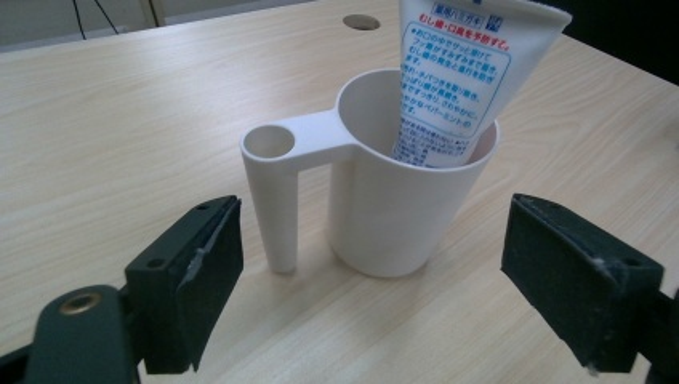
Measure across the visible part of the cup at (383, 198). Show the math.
Physical span ≈ 11.4 cm
Edges: (354, 76), (402, 274)
Span in pixels = √((402 − 354)² + (274 − 76)²) = 204 px
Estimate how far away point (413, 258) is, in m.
0.195
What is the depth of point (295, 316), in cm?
19.2
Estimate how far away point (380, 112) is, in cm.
19.7
